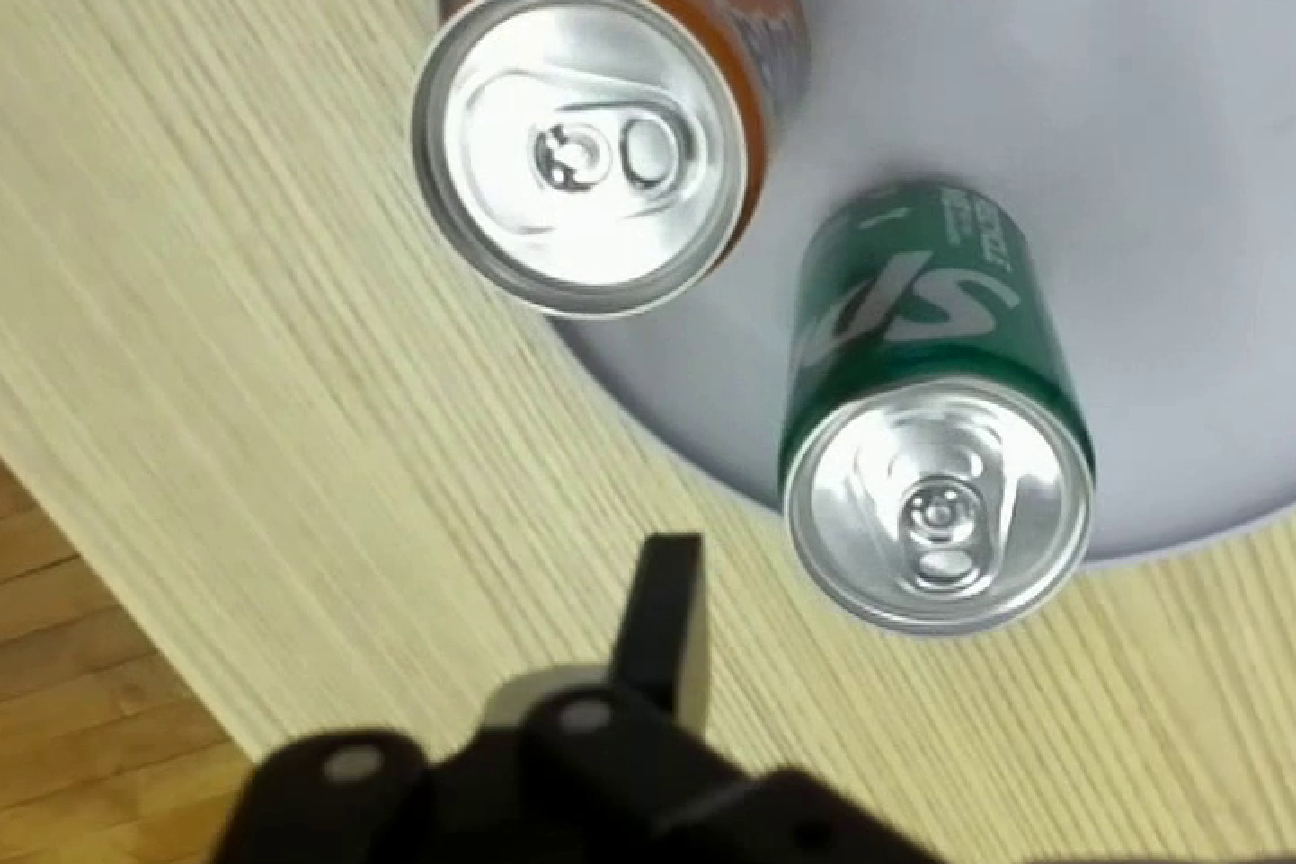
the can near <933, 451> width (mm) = 50
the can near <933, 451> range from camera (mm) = 220
